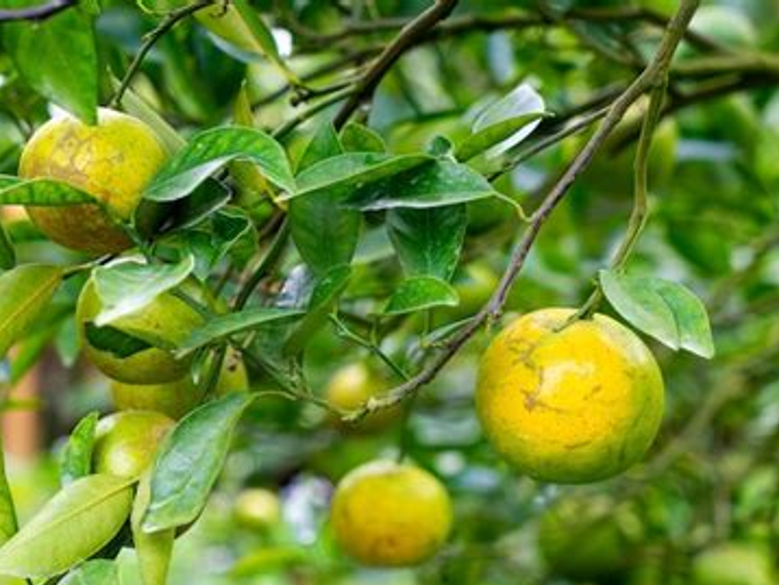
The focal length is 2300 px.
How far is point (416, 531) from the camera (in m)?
1.112
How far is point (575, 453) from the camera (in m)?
0.861
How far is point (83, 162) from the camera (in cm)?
83.9
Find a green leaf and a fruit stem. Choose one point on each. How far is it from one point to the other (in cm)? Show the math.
Green leaf: pixel (64, 529), depth: about 81.3 cm
Fruit stem: pixel (636, 198), depth: about 88.5 cm
Gap in the image plane: about 24.4 cm
Depth gap = 88.5 - 81.3 = 7.2 cm
Straight-line distance = sqrt(gap in the image plane^2 + depth gap^2) = sqrt(24.4^2 + 7.2^2) = 25.4 cm
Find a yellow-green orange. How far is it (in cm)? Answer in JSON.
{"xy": [569, 396], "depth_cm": 85.2}
